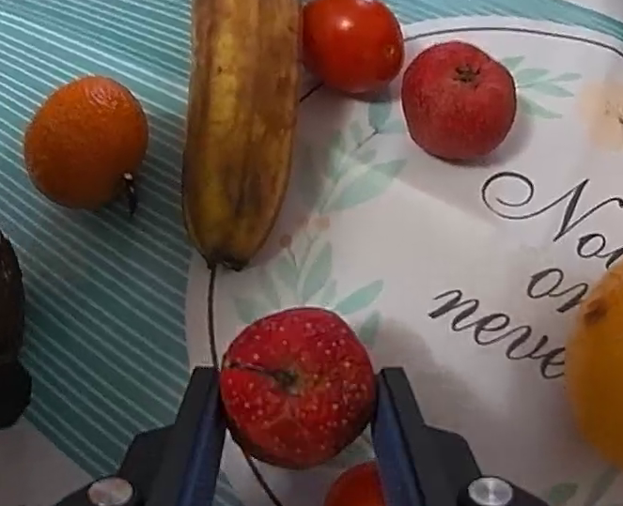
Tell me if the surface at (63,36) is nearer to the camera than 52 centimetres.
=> yep
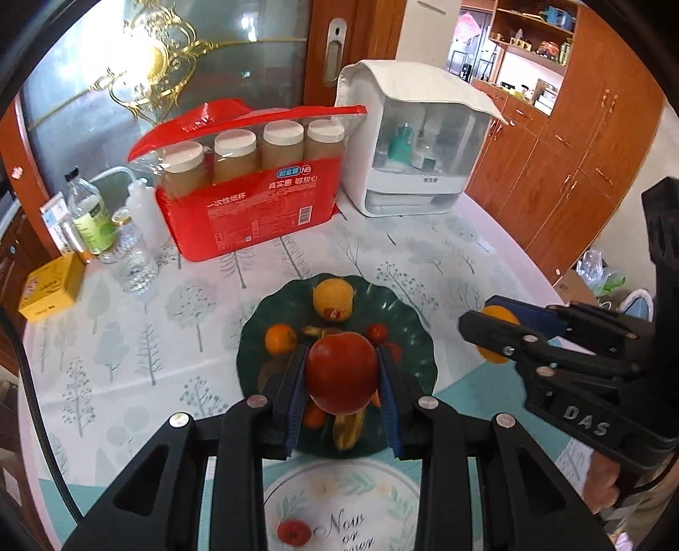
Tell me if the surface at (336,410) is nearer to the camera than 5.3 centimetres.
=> nope
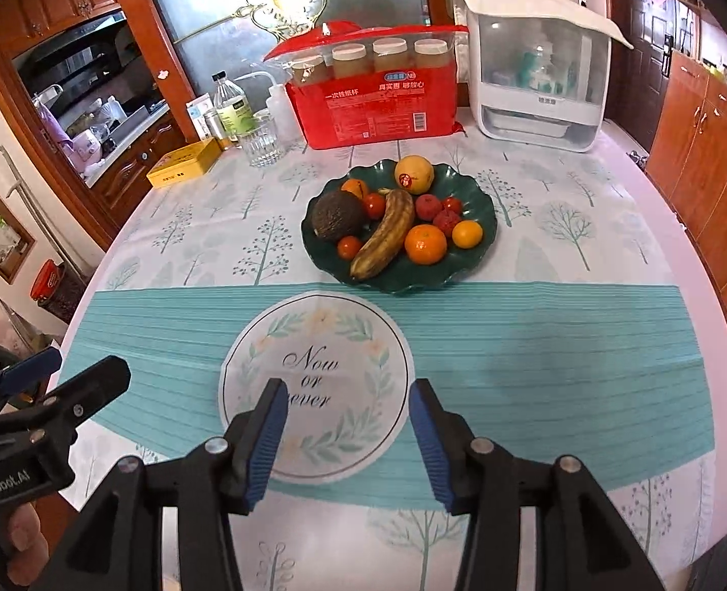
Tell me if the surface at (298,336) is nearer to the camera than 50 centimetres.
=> yep
